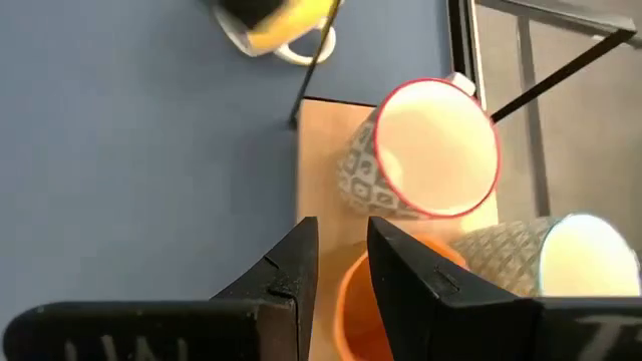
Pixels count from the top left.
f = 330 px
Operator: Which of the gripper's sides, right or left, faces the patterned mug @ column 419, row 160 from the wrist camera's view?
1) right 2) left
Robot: 1) right
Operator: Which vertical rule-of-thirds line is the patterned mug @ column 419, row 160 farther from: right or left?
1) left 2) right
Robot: 1) left
